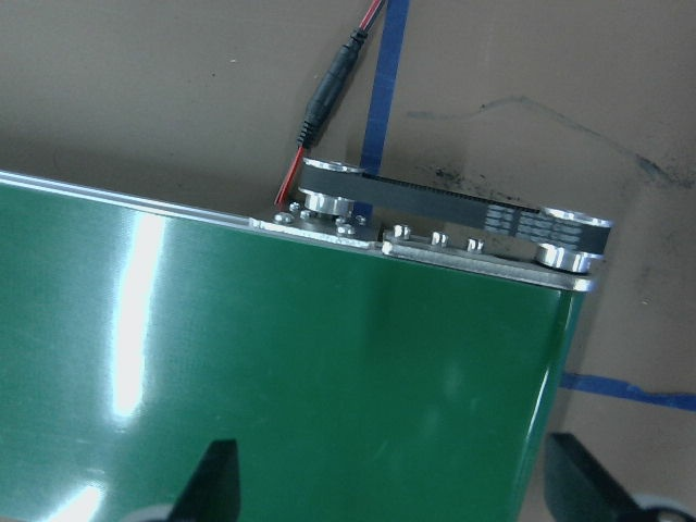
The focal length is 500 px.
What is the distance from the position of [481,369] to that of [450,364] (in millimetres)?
12

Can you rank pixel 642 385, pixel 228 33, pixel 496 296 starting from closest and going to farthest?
pixel 496 296
pixel 228 33
pixel 642 385

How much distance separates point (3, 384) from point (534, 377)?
0.717ft

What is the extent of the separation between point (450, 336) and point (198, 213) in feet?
0.357

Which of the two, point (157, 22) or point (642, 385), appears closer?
point (157, 22)

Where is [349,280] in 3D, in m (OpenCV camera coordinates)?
(-0.001, 0.008, 0.191)

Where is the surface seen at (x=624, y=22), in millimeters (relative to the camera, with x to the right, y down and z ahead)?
(125, -109, 230)

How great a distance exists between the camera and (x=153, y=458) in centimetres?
21.4

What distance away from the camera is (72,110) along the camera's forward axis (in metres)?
0.253

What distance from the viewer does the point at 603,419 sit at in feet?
0.898

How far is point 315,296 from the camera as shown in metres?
0.193

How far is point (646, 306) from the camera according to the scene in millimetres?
258

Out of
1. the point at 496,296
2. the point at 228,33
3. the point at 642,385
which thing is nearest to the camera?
the point at 496,296

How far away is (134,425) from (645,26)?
0.288m

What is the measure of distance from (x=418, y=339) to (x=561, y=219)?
0.229ft

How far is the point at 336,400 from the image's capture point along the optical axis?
0.203m

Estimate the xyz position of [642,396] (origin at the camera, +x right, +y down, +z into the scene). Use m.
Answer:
(0.156, 0.073, 0.269)

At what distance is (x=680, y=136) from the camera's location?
239mm

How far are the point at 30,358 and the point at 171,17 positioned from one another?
16.7 centimetres

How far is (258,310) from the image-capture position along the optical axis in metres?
0.196

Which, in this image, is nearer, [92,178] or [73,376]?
[73,376]

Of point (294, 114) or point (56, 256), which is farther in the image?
point (294, 114)

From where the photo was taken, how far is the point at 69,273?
0.650ft
